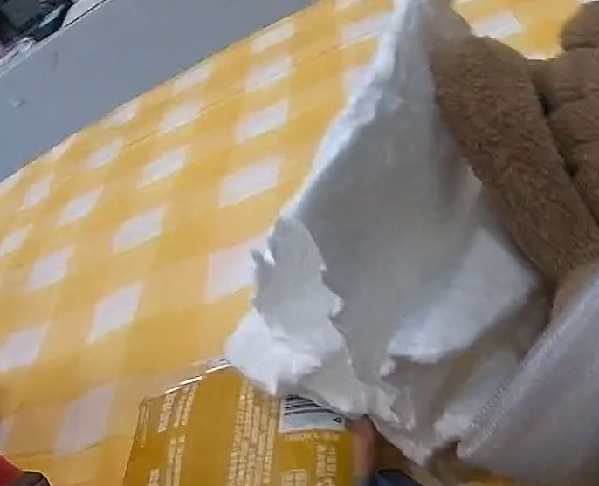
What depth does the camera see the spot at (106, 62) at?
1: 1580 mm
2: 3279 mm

1

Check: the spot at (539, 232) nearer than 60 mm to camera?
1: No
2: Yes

1

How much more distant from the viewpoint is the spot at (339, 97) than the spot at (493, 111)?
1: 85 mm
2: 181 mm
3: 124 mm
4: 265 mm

2

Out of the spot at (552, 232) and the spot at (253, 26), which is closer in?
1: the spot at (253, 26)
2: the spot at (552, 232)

2

